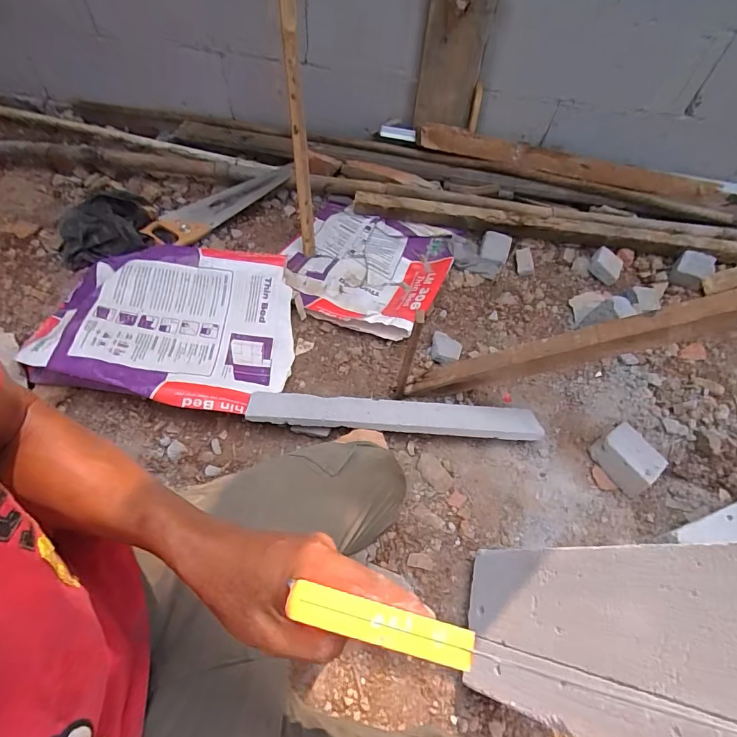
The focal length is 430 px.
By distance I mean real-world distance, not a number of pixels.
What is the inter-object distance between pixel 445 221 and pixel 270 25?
0.645 metres

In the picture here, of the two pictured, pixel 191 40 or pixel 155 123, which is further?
pixel 155 123

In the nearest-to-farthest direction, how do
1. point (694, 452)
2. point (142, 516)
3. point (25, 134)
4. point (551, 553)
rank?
point (142, 516) → point (551, 553) → point (694, 452) → point (25, 134)

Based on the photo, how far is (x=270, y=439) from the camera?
85.4cm

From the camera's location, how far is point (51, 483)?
0.341 meters

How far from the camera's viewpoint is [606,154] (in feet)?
4.244

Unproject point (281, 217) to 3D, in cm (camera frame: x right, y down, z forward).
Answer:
(-24.6, -42.7, 121.3)

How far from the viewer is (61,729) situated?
0.830 ft

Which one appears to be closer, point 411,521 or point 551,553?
point 551,553

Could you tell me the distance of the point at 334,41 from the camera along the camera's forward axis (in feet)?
3.667

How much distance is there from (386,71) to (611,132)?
674mm

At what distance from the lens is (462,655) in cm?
26.6

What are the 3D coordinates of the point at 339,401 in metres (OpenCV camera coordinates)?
(-0.059, 0.067, 0.868)

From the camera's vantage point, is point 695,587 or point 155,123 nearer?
point 695,587

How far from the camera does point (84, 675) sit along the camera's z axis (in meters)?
0.293

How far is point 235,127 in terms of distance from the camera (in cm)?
130.3

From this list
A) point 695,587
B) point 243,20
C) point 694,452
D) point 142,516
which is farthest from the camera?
point 243,20

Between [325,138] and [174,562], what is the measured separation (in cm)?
130.1

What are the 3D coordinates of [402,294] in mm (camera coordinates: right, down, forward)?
(86, -185, 1069)

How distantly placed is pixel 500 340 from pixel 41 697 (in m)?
0.986

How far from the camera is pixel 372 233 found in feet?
3.825

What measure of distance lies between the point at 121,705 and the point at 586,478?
82.4 centimetres

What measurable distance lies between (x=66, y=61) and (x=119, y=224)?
0.678 m
